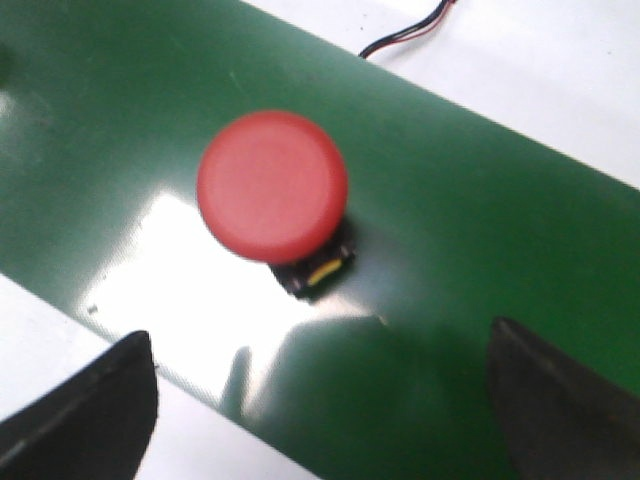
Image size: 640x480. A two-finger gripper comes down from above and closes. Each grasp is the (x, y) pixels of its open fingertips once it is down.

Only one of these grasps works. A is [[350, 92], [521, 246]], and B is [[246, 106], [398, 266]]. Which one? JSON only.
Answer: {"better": "B", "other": "misses"}

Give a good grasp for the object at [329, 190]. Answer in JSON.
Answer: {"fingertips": [[194, 259], [374, 165]]}

